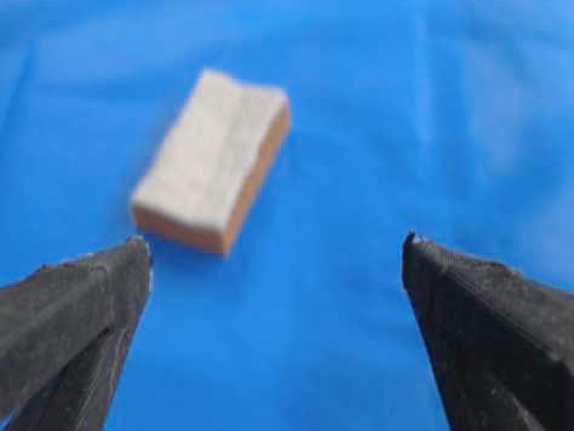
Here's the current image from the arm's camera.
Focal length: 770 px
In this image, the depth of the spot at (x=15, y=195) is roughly 450 mm.
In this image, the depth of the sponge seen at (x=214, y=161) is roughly 440 mm.
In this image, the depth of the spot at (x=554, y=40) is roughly 548 mm.
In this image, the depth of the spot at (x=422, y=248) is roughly 153 mm.
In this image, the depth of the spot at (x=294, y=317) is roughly 413 mm.
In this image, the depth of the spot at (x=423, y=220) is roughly 454 mm.
